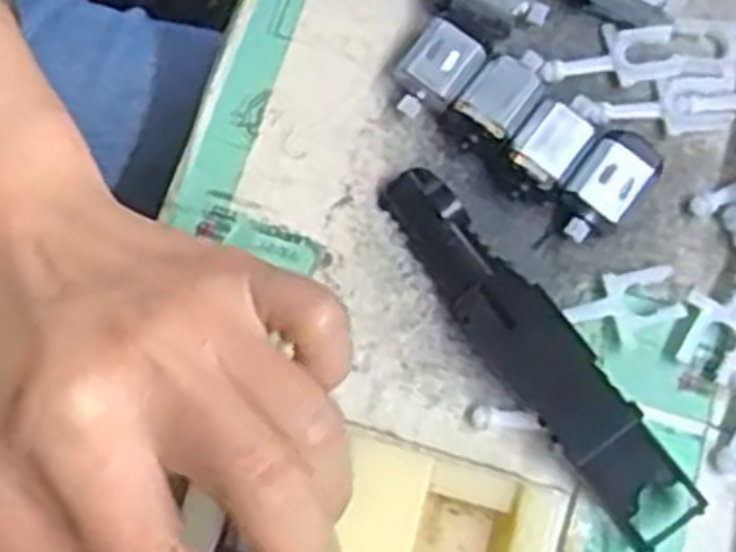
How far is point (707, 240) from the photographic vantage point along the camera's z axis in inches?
11.85

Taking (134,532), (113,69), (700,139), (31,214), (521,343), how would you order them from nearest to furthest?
1. (134,532)
2. (31,214)
3. (521,343)
4. (700,139)
5. (113,69)

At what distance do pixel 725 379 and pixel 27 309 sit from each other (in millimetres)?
181

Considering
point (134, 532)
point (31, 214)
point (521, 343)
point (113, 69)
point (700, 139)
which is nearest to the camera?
point (134, 532)

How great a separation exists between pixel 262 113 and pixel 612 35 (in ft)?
0.352

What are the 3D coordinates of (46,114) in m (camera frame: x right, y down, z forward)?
(-0.081, -0.041, 0.264)

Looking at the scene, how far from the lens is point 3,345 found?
223 millimetres

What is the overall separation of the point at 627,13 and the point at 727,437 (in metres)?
0.126

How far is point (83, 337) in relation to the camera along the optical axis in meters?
0.217

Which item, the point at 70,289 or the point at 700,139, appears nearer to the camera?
the point at 70,289

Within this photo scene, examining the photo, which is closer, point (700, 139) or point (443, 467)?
point (443, 467)

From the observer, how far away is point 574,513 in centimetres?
27.8

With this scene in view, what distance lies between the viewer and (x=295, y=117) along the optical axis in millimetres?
307

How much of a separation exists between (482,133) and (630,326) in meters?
0.068

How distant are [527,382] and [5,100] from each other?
0.497 feet

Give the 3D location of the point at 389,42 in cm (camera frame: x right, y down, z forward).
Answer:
(0.6, -7.0, 31.5)

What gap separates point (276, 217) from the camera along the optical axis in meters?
0.300

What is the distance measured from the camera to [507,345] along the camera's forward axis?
28.1 centimetres

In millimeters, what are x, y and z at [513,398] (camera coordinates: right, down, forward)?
(40, 33, 286)

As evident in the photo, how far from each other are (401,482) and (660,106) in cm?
13.6

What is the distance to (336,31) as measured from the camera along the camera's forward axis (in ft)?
1.033

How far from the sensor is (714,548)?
0.902 ft

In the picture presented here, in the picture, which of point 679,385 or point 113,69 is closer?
point 679,385
